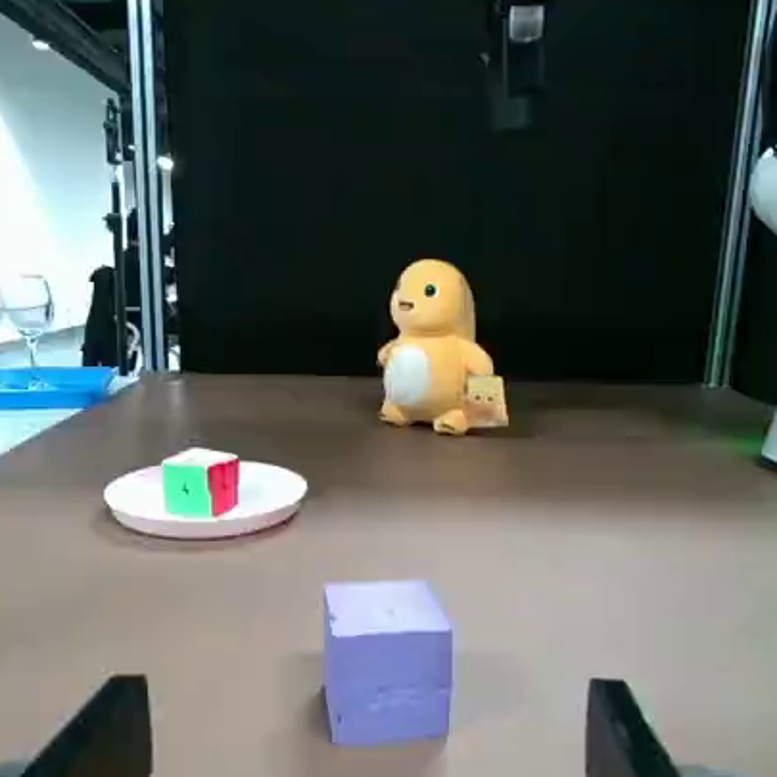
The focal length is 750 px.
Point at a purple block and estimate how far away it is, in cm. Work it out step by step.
Position in the image: (384, 628)
Endpoints: (388, 582), (388, 741)
Apparent size = 741 - 582 = 159 px
Real size ≈ 8.1 cm
Depth = focal length * real size / apparent size = 750 * 8.1 / 159 = 38.2 cm
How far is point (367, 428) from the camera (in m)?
1.059
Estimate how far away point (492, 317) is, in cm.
151.5
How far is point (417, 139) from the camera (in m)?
1.425
